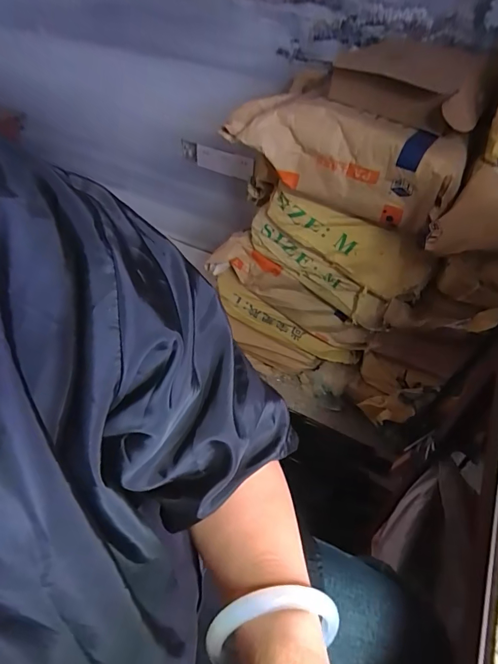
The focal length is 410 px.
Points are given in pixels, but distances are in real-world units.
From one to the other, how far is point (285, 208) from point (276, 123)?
0.219 meters

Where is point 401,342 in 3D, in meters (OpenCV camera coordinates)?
(0.430, 0.031, 1.143)

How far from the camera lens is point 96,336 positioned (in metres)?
0.169

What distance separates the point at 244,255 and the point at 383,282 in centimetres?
45.3

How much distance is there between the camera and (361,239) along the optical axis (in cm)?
100.9

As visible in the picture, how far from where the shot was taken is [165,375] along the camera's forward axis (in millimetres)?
198

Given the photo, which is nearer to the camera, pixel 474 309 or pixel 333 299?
pixel 474 309

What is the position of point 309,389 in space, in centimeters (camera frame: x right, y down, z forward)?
(20.9, 20.0, 140.7)

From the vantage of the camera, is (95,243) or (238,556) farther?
(238,556)

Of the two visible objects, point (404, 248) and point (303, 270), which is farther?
point (303, 270)

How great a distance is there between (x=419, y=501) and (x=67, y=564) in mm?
708

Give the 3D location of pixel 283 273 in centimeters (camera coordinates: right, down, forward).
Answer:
(10.4, -17.8, 123.1)

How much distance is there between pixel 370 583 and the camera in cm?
41.1

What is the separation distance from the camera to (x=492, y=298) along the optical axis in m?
0.916

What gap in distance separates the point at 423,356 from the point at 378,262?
1.053 ft

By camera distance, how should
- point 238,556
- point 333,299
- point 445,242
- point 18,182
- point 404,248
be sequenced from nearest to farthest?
point 18,182, point 238,556, point 445,242, point 404,248, point 333,299

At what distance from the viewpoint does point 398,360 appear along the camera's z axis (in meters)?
1.206

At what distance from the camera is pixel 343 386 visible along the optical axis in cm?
135.3

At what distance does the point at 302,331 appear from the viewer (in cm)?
134.7

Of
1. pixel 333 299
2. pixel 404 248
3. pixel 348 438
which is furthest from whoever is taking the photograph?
pixel 348 438

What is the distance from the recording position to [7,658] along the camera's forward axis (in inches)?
7.14

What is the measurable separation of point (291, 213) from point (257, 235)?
0.190 m

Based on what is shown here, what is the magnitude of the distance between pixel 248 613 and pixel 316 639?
1.31 inches
